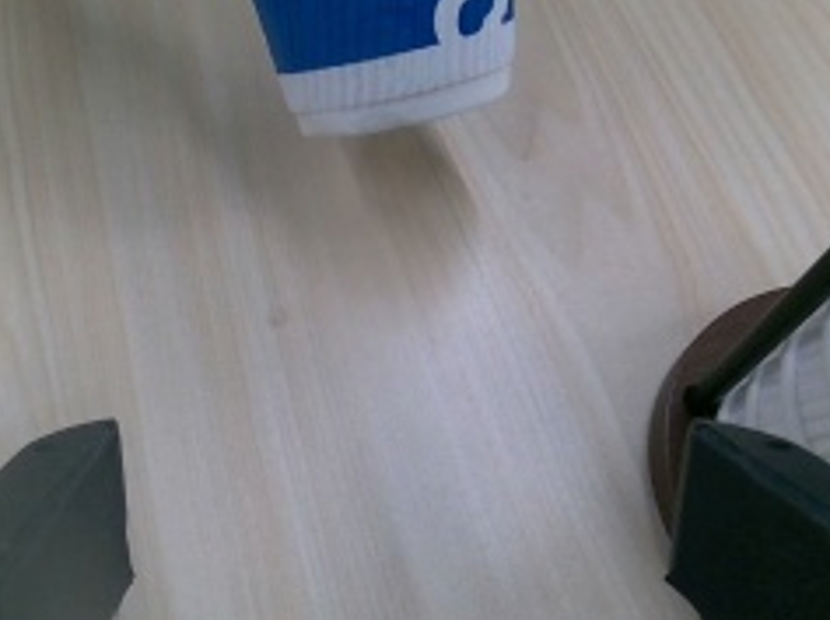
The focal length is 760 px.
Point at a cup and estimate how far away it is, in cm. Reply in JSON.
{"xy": [390, 61], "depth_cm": 17.4}
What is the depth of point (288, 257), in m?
0.220
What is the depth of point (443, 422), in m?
0.200
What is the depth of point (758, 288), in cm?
21.5
